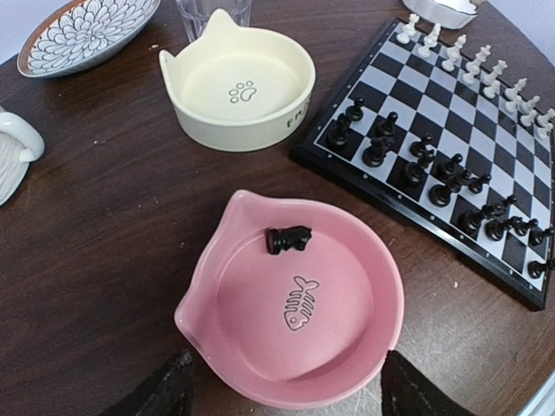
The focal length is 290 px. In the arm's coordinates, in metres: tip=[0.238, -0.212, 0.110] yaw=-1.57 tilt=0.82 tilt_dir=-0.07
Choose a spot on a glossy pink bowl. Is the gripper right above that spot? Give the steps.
Glossy pink bowl: at (296, 327)
Where the gripper would land: (277, 351)
Offset right in the image ~ 0.012 m
Offset up in the image ~ 0.016 m
Image right, in the arm's axes = (cos(yaw), sin(yaw)) = (cos(-1.57), sin(-1.57)) = (0.001, -1.000)
Image up, in the arm's axes = (-sin(yaw), cos(yaw)) = (1.000, 0.001)
Move = offset right * image right + offset up * image up = 0.012 * (0.001, -1.000) + 0.016 * (1.000, 0.001) = (0.016, -0.012) m
Goal = tip + move = (0.238, -0.212) + (0.016, -0.012) = (0.254, -0.224) m
Length of the move = sqrt(0.016**2 + (-0.012)**2) = 0.02000 m
Lined up (within 0.02 m)? 0.02000 >= 0.02, so no
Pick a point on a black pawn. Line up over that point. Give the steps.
Black pawn: at (357, 114)
Where the gripper would land: (277, 351)
Offset right in the image ~ 0.063 m
Offset up in the image ~ 0.182 m
Image right, in the arm's axes = (cos(yaw), sin(yaw)) = (cos(-1.57), sin(-1.57)) = (0.001, -1.000)
Image up, in the arm's axes = (-sin(yaw), cos(yaw)) = (1.000, 0.001)
Move = offset right * image right + offset up * image up = 0.063 * (0.001, -1.000) + 0.182 * (1.000, 0.001) = (0.182, -0.063) m
Goal = tip + move = (0.238, -0.212) + (0.182, -0.063) = (0.420, -0.275) m
Length of the move = sqrt(0.182**2 + (-0.063)**2) = 0.193 m
Lined up before the move (within 0.02 m)? 0.193 >= 0.02, so no
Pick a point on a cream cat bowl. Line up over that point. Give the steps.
Cream cat bowl: at (239, 86)
Where the gripper would land: (277, 351)
Offset right in the image ~ -0.041 m
Offset up in the image ~ 0.220 m
Image right, in the arm's axes = (cos(yaw), sin(yaw)) = (cos(-1.57), sin(-1.57)) = (0.001, -1.000)
Image up, in the arm's axes = (-sin(yaw), cos(yaw)) = (1.000, 0.001)
Move = offset right * image right + offset up * image up = -0.041 * (0.001, -1.000) + 0.220 * (1.000, 0.001) = (0.220, 0.041) m
Goal = tip + move = (0.238, -0.212) + (0.220, 0.041) = (0.458, -0.171) m
Length of the move = sqrt(0.220**2 + 0.041**2) = 0.224 m
Lined up before the move (within 0.02 m)? 0.224 >= 0.02, so no
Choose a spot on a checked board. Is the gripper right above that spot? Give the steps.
Checked board: at (471, 125)
Where the gripper would land: (277, 351)
Offset right in the image ~ 0.197 m
Offset up in the image ~ 0.201 m
Image right, in the arm's axes = (cos(yaw), sin(yaw)) = (cos(-1.57), sin(-1.57)) = (0.001, -1.000)
Image up, in the arm's axes = (-sin(yaw), cos(yaw)) = (1.000, 0.001)
Move = offset right * image right + offset up * image up = 0.197 * (0.001, -1.000) + 0.201 * (1.000, 0.001) = (0.201, -0.197) m
Goal = tip + move = (0.238, -0.212) + (0.201, -0.197) = (0.439, -0.409) m
Length of the move = sqrt(0.201**2 + (-0.197)**2) = 0.281 m
Lined up (within 0.02 m)? 0.281 >= 0.02, so no
